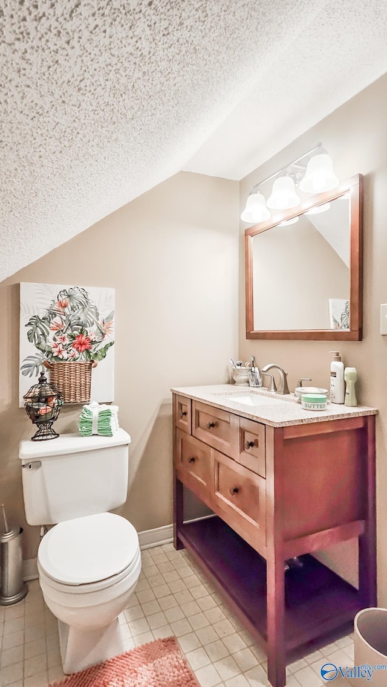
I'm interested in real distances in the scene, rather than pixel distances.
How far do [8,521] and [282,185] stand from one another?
7.44 feet

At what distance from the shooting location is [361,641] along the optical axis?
3.94 ft

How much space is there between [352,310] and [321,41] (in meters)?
1.04

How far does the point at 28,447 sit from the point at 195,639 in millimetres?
1093

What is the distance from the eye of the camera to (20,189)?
2.21 ft

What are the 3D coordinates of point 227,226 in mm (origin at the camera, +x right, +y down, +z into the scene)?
(232, -793, 2408)

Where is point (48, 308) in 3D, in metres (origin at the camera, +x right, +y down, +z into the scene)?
(-0.77, -0.19, 1.88)

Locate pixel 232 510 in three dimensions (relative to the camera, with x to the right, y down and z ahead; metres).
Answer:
(0.17, 0.73, 1.55)

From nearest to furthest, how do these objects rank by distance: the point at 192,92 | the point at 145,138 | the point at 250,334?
the point at 192,92, the point at 145,138, the point at 250,334

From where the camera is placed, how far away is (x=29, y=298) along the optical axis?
1.84 m

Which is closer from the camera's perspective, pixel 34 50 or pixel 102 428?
pixel 34 50

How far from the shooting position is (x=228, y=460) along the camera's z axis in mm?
1596

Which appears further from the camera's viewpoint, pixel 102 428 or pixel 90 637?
pixel 102 428

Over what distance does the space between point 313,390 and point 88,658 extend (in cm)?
139

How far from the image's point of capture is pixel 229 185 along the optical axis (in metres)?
2.41

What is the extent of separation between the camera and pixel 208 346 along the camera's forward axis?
2.35 metres

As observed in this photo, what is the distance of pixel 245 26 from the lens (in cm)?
52

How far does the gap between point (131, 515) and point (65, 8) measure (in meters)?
2.25

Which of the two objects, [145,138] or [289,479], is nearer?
[145,138]

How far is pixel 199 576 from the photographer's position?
6.22 ft

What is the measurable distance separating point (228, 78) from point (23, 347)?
1.57m

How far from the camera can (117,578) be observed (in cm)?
125

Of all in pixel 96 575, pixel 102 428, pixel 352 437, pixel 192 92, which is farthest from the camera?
pixel 102 428
